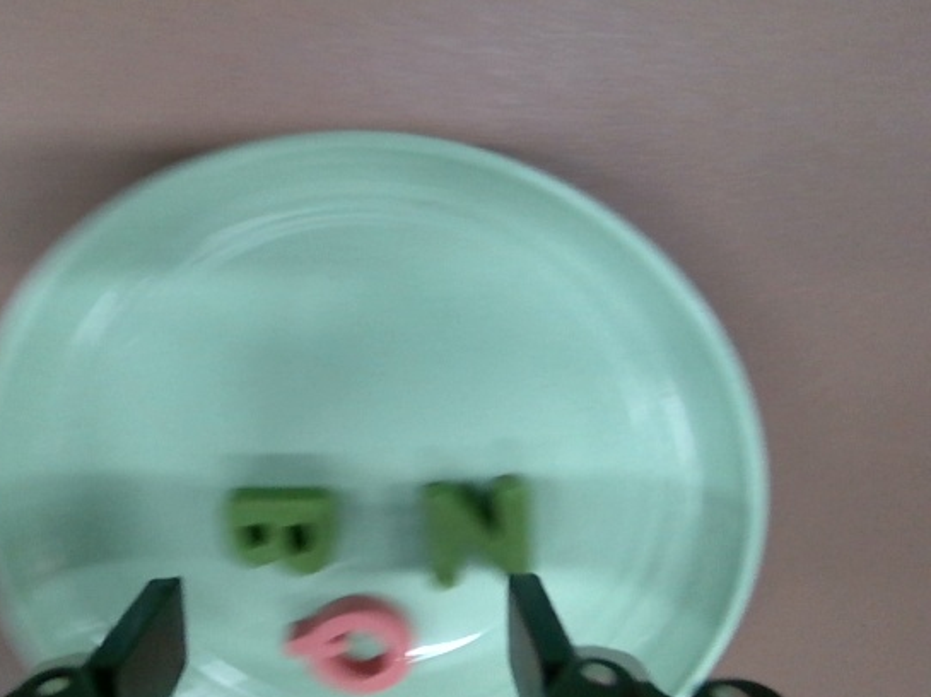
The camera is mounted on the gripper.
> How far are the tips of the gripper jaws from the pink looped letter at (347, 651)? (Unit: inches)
About 1.9 in.
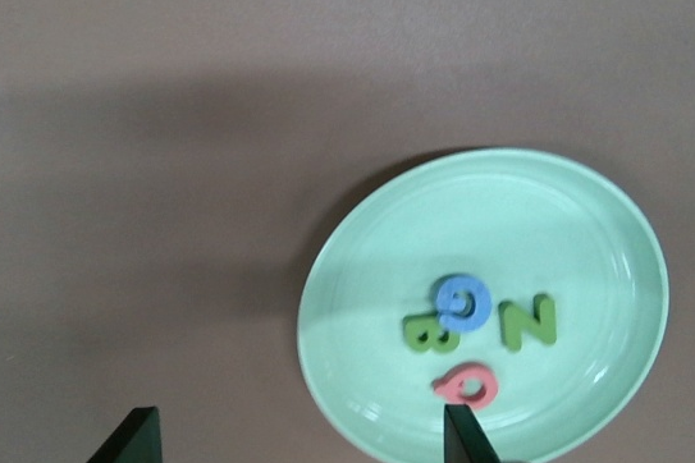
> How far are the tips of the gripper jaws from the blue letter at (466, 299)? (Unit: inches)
About 5.7 in.
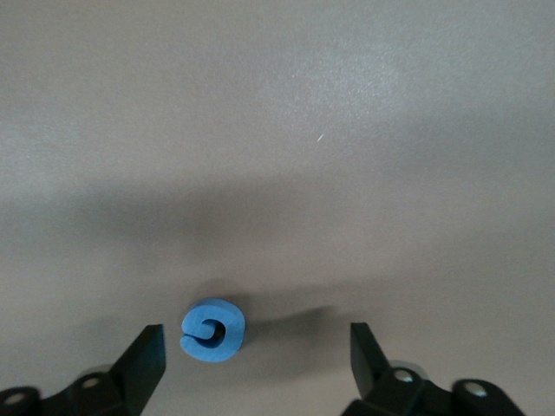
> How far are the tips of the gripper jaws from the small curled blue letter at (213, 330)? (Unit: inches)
About 0.9 in.
